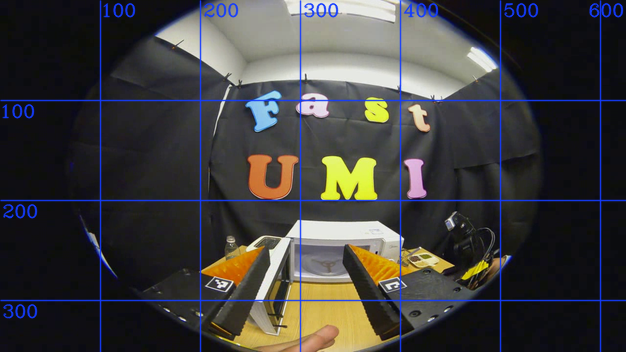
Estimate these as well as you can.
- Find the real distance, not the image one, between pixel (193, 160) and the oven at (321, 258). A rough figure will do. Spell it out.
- ninety-three centimetres
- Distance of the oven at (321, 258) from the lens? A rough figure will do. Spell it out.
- sixty-four centimetres
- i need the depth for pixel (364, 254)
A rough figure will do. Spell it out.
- twelve centimetres
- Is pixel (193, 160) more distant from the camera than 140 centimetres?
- no
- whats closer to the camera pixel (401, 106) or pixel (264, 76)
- pixel (401, 106)
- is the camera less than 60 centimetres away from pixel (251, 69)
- no
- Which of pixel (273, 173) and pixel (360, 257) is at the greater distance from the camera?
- pixel (273, 173)
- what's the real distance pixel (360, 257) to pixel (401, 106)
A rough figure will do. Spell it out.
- one hundred thirty-two centimetres
